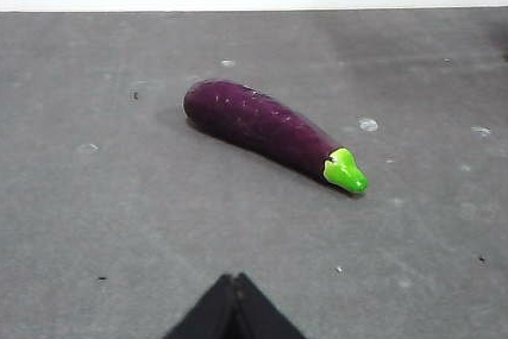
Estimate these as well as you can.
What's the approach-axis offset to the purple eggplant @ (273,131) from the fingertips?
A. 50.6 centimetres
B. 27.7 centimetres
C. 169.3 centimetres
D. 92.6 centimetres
B. 27.7 centimetres
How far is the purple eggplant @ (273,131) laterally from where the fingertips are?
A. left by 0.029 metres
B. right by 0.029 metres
B. right by 0.029 metres
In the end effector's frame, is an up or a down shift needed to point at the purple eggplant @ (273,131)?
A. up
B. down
B. down
